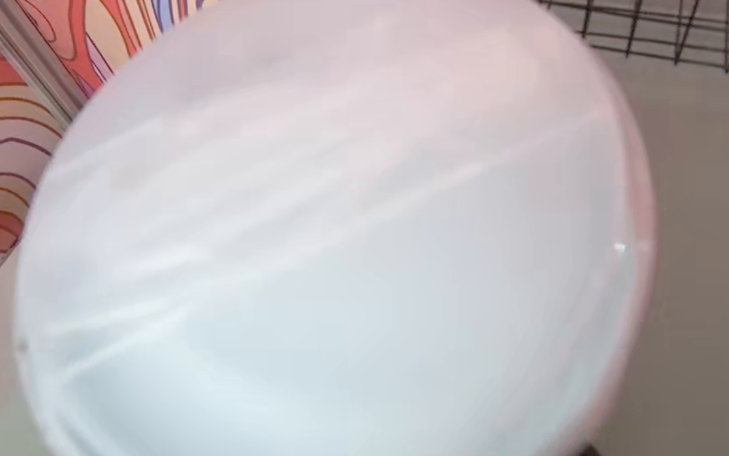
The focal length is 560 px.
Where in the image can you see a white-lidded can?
(337, 262)

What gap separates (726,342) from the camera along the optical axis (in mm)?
131

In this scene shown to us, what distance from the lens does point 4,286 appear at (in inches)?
25.29

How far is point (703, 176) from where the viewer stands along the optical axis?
0.495 feet

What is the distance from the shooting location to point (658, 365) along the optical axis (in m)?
0.131

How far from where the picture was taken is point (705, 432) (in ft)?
0.406

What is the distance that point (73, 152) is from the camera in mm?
72

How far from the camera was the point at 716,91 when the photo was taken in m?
0.162
